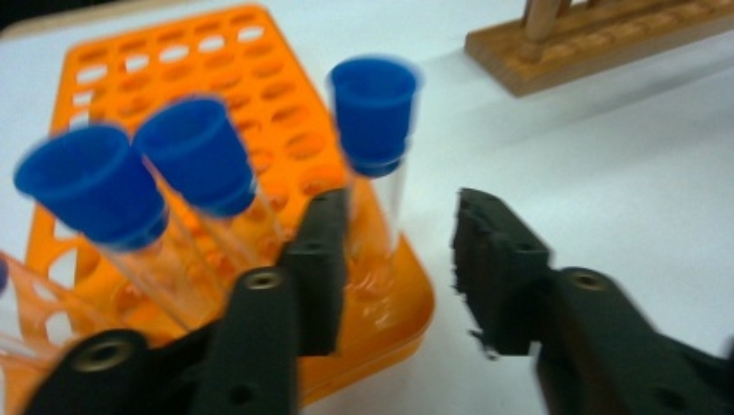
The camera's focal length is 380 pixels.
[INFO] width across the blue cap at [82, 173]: 2.5 centimetres
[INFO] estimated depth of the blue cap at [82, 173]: 5.9 centimetres
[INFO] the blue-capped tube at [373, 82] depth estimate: 7.3 centimetres
